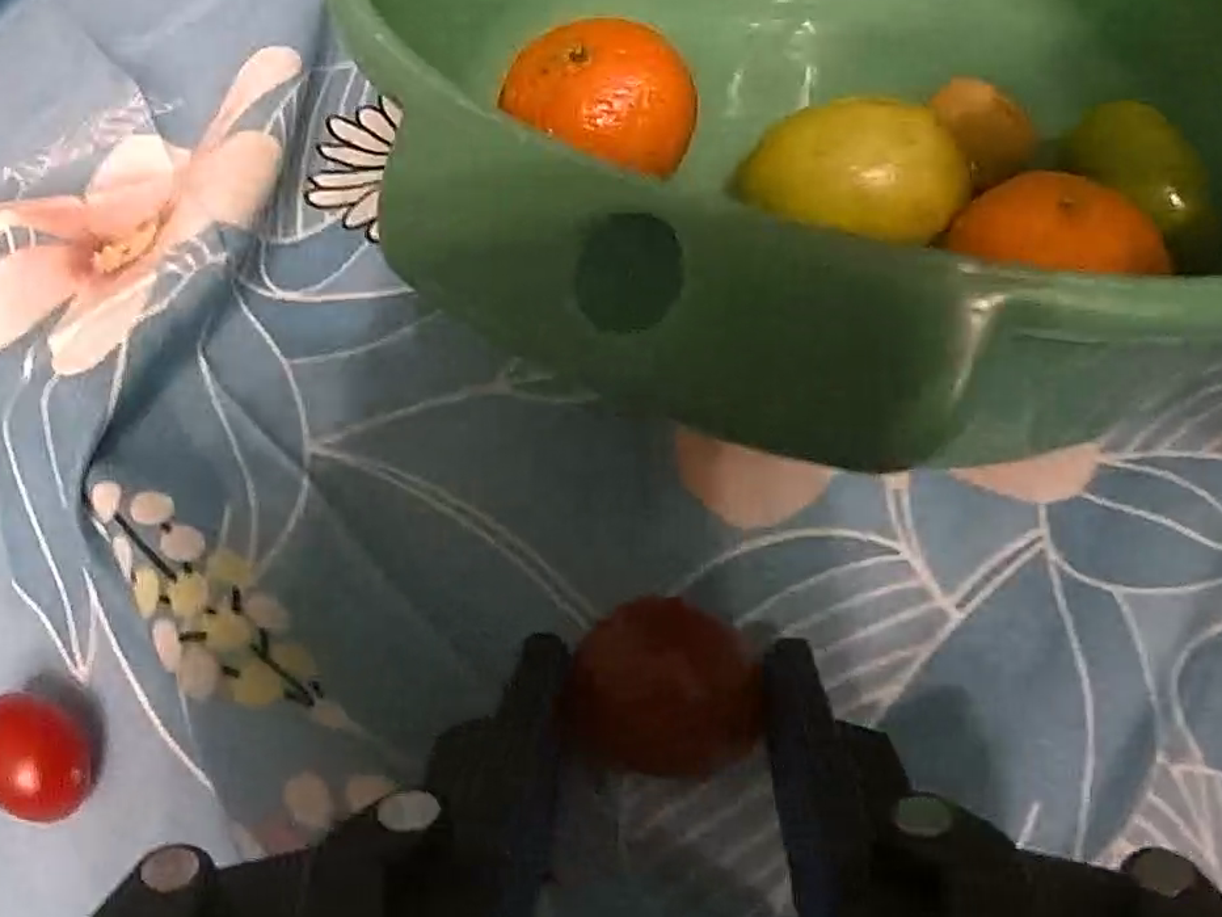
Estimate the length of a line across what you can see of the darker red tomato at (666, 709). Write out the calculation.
True size ~ 2.7 cm
Edges: (663, 778), (673, 597)
Size in the image = sqrt((673 - 663)**2 + (778 - 597)**2) = 181 px
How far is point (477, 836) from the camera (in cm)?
7.6
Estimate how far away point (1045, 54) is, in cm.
18.9
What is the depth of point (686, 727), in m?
0.108
